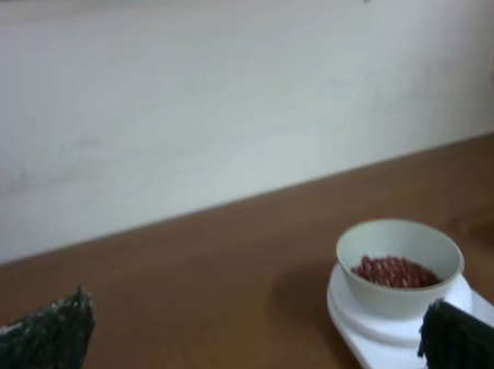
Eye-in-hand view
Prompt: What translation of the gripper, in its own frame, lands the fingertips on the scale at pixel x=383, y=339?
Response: Right 11.2 centimeters, down 19.7 centimeters and forward 16.6 centimeters

